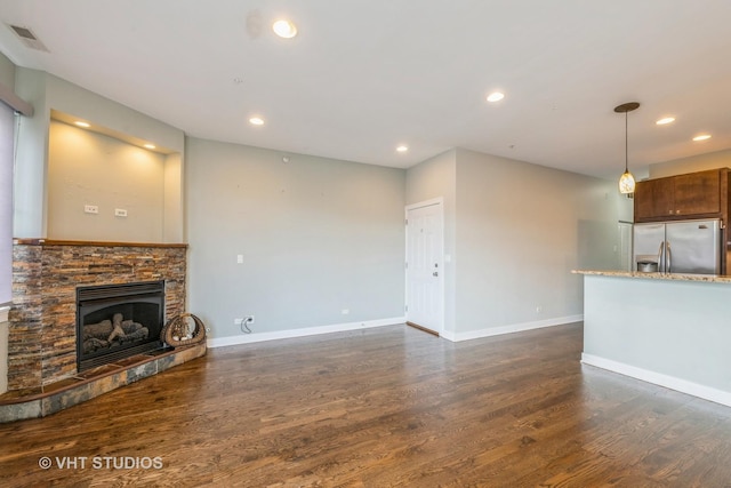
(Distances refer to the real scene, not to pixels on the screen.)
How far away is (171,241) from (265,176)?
154 centimetres

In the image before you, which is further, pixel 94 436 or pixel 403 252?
pixel 403 252

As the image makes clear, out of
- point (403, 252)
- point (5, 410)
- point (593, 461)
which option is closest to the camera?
point (593, 461)

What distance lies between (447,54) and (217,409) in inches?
134

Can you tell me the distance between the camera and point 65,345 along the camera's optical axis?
9.58ft

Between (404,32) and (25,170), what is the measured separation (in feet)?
11.0

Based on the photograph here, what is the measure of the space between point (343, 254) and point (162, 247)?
254 cm

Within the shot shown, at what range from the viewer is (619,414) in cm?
259

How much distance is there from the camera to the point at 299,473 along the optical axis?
1894mm

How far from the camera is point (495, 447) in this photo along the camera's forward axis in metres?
2.15

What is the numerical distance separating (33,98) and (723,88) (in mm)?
6178

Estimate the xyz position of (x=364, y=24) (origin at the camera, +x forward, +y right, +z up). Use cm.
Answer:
(215, 0, 148)

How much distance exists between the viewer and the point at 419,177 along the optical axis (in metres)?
5.49

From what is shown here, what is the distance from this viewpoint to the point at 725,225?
163 inches

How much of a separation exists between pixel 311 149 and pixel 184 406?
3.56m

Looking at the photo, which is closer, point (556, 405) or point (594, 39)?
point (594, 39)

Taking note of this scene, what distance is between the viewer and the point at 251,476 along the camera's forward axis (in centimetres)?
187

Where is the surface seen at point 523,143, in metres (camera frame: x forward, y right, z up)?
(4.45, 2.21, 1.41)

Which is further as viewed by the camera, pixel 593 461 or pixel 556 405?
pixel 556 405

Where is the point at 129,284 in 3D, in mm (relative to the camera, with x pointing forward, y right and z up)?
(3551, -2631, -446)

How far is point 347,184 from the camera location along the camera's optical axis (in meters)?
5.36

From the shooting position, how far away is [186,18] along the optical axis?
6.95ft

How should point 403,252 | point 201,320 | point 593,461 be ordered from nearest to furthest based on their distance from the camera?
1. point 593,461
2. point 201,320
3. point 403,252
